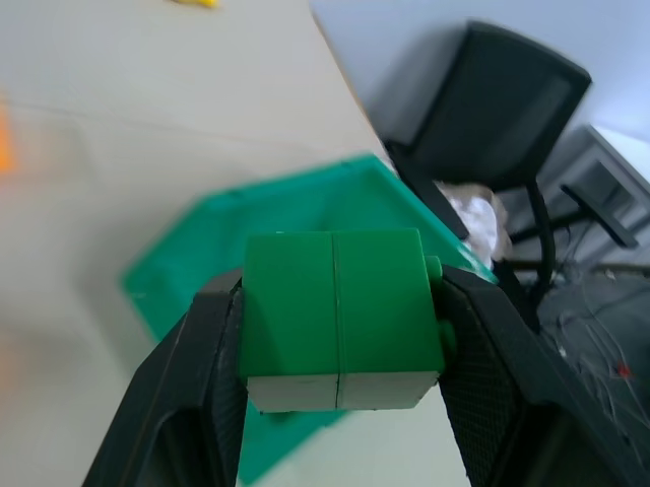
**Question:** closer one? the point at (407, 321) / the point at (542, 225)
**Answer:** the point at (407, 321)

**Question:** The point at (134, 271) to the green block at (340, 315), how far?
**Answer:** 0.163 meters

**Question:** How long would a straight line from the point at (542, 225) to the point at (460, 272) be?
**Answer:** 1.065 meters

**Question:** From this vantage point, how far off is the green block at (340, 315)?
**Answer:** 0.083 meters

**Question:** What is the direct line distance between the point at (86, 328) and the point at (252, 341)?
**Answer:** 0.197 meters

**Question:** The point at (407, 321) is how far from the point at (271, 185)?
**Answer:** 0.163 meters

**Question:** Compute the depth of the point at (134, 271) in camera coordinates.
**Answer:** 0.210 meters

**Question:** The point at (252, 341) vs the point at (271, 185): is the first one farther from the camera?
**Answer:** no

